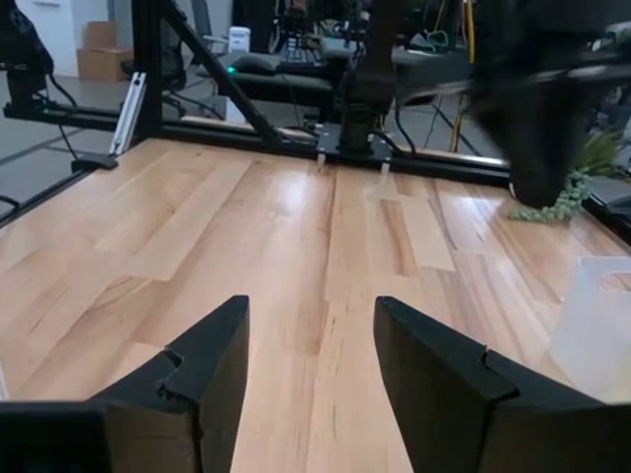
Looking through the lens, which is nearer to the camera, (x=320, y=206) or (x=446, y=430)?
(x=446, y=430)

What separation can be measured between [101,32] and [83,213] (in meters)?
5.025

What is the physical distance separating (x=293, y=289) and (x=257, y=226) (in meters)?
0.128

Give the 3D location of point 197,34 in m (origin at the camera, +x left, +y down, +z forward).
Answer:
(0.192, -0.328, 0.678)

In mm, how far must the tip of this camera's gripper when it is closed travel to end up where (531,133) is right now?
251

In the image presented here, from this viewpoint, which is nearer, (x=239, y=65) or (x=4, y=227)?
(x=4, y=227)

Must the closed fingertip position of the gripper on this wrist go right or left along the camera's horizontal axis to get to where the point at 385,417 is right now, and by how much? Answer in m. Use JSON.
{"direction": "right", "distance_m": 0.044}

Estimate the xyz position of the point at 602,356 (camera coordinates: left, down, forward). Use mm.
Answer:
(-203, 85, 317)

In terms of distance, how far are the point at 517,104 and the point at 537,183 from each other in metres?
0.062

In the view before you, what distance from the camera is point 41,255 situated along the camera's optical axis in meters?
0.375

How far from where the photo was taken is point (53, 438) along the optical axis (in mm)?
32

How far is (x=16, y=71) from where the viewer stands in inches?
27.76

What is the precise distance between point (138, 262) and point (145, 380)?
35.8 cm

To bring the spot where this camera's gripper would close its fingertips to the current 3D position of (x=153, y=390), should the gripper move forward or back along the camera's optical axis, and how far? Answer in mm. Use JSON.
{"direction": "back", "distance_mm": 52}

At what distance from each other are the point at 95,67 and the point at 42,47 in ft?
14.416

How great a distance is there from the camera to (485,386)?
0.064 metres

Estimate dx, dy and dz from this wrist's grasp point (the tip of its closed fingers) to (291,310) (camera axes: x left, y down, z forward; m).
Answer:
(0.022, 0.044, 0.251)

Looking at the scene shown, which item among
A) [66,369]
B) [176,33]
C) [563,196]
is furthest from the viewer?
[176,33]

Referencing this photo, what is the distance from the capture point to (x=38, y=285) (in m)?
0.337

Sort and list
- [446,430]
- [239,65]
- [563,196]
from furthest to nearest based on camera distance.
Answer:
[239,65], [563,196], [446,430]

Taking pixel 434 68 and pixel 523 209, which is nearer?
pixel 434 68

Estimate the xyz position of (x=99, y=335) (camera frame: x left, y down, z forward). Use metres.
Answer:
(0.159, 0.073, 0.298)

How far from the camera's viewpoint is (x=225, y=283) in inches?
14.99

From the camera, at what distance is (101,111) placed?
763 millimetres

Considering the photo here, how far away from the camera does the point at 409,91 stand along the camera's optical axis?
0.921 ft

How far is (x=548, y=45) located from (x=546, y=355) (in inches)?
9.28

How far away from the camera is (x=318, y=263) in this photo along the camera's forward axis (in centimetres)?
43.6
